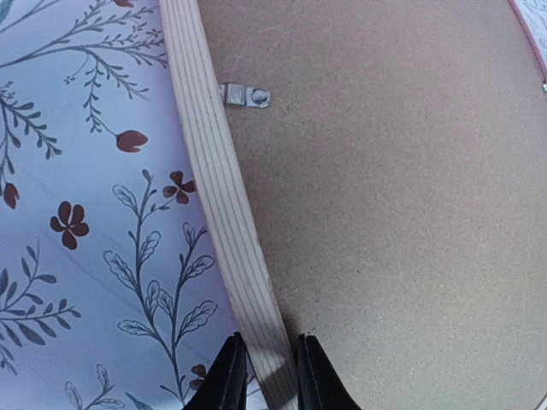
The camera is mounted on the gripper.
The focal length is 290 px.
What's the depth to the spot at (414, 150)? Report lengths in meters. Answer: 0.118 meters.
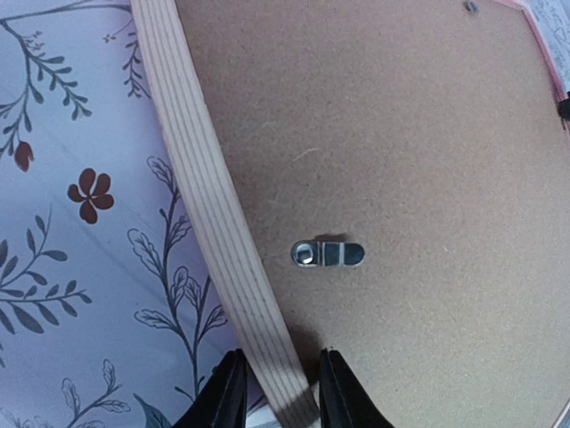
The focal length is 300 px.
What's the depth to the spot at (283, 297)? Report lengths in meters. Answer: 0.106 meters.
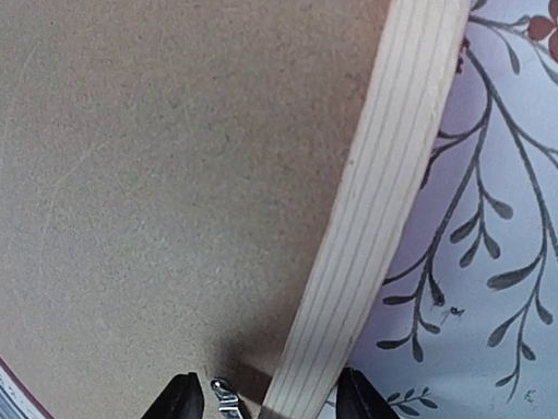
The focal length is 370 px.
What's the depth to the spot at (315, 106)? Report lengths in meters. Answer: 0.079 meters.
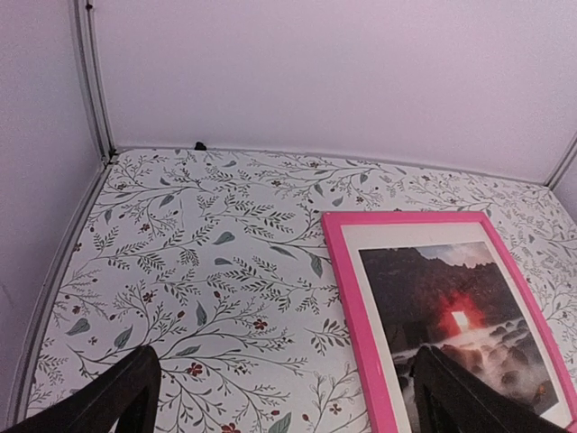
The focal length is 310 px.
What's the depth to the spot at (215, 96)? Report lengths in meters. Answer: 0.508 meters.
